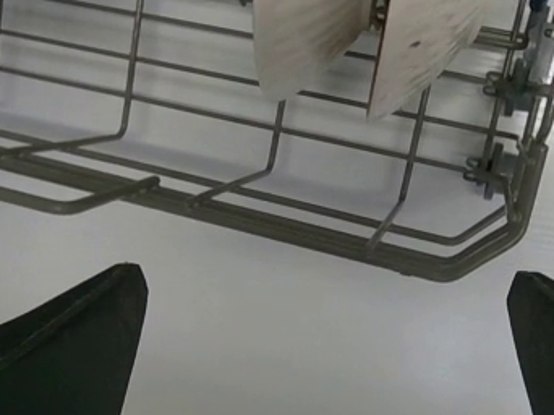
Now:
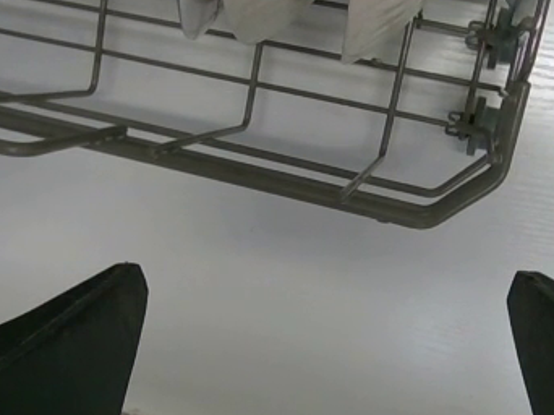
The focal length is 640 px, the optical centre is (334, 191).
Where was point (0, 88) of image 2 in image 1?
[38, 135]
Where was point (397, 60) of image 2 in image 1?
[417, 108]
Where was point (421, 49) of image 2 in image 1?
[440, 96]
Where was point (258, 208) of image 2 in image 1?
[280, 248]
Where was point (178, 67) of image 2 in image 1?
[205, 112]
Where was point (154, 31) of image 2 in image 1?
[182, 77]
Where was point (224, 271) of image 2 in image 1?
[247, 308]
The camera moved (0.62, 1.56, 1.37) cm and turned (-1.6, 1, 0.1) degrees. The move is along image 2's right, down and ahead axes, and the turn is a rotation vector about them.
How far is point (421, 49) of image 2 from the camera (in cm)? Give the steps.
Same point in image 1: (440, 96)
Lens distortion: small
With the camera's turn undone = (440, 96) rotated by (1.6, -1, -0.1) degrees = (429, 78)
Shift in y = 78 - 49 = 29 px
Pixels from centre = 78 - 191 = -113 px
Depth = (focal length * move down - pixels from centre * move ahead) / shift = (640 * 1.56 - (-113) * 1.37) / 29 = (998.4 - (-154.81)) / 29 = 1153.21 / 29 = 39.8 cm
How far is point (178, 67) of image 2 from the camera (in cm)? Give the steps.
Same point in image 1: (205, 112)
Lens distortion: small
With the camera's turn undone = (205, 112) rotated by (1.6, -1, -0.1) degrees = (193, 94)
Shift in y = 94 - 67 = 27 px
Pixels from centre = 94 - 191 = -97 px
Depth = (focal length * move down - pixels from centre * move ahead) / shift = (640 * 1.56 - (-97) * 1.37) / 27 = (998.4 - (-132.89)) / 27 = 1131.29 / 27 = 41.9 cm
